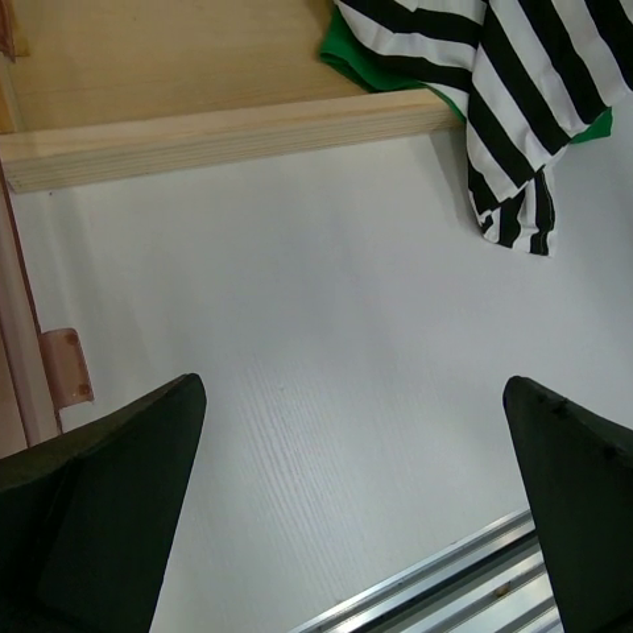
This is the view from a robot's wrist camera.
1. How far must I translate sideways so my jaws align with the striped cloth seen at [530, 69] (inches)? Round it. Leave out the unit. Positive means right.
5
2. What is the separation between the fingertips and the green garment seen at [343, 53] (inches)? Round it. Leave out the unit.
14
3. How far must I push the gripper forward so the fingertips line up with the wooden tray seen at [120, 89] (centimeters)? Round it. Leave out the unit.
29
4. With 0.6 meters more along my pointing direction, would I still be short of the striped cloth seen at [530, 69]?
No
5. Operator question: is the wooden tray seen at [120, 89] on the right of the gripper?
No
